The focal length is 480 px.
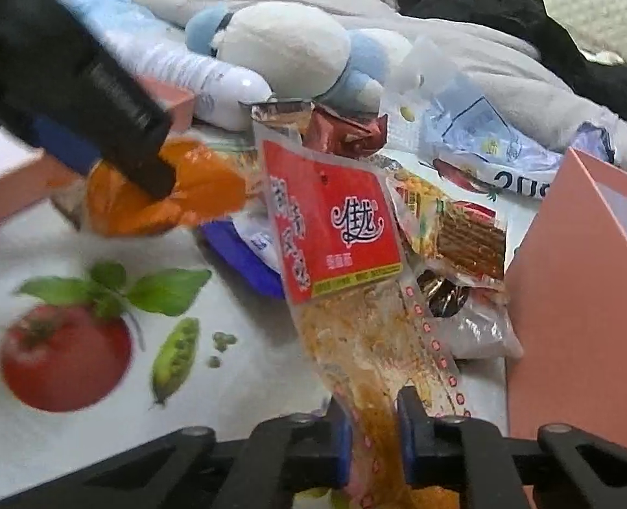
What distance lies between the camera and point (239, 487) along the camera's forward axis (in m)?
0.069

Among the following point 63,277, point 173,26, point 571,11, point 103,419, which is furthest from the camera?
point 571,11

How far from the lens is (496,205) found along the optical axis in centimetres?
44.8

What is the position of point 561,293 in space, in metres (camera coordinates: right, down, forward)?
(0.129, 0.019, 0.227)

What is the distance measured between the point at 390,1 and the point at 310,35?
63.6 cm

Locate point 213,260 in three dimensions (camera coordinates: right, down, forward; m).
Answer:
(-0.061, 0.003, 0.292)

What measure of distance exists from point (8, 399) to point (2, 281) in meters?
0.081

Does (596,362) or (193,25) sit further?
(193,25)

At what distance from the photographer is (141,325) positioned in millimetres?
236

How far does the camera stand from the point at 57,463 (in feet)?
0.541

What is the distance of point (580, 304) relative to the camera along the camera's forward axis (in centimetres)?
20.1

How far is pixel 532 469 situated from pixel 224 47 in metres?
0.473

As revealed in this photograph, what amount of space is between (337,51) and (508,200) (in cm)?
23.2

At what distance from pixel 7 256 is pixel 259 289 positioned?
0.518ft

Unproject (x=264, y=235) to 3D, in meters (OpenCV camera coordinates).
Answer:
(-0.030, -0.012, 0.290)

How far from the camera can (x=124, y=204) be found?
22.1 centimetres

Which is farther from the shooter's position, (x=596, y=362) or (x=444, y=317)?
(x=444, y=317)

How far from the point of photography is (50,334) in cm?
21.6

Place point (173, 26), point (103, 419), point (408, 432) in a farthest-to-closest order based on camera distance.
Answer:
point (173, 26) → point (103, 419) → point (408, 432)

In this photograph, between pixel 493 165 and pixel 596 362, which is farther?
pixel 493 165

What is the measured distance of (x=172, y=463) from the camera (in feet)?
0.245

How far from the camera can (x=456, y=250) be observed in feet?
0.937

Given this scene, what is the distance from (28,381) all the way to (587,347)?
0.252 metres
